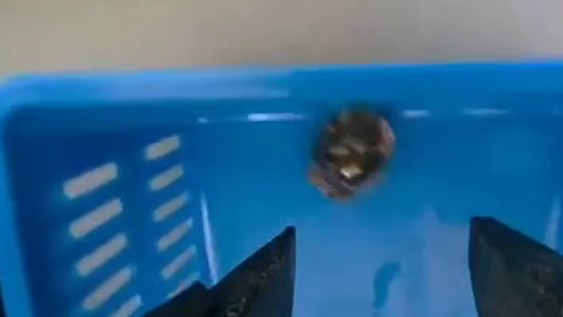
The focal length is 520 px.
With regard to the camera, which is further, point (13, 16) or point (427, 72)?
point (13, 16)

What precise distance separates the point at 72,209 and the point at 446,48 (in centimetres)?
8.6

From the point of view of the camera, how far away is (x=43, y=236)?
0.272 feet

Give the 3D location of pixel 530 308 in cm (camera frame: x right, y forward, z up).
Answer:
(3.8, 7.7, -2.3)

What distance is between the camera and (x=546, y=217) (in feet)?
0.390

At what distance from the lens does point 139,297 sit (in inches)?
4.26

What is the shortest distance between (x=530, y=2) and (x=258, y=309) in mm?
91

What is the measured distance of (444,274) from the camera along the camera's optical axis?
0.126 meters

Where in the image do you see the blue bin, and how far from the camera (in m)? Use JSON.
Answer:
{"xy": [70, 204], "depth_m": 0.089}

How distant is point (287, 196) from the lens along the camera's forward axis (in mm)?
127

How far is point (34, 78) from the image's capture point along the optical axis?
0.233 ft

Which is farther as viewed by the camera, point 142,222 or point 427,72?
point 142,222

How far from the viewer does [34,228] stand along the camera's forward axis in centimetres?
8.1

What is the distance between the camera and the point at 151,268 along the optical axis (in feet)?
0.369

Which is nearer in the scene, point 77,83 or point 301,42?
point 77,83

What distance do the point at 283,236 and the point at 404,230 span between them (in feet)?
0.140

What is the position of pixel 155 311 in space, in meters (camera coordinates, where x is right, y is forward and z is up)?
(-0.016, 0.066, -0.019)
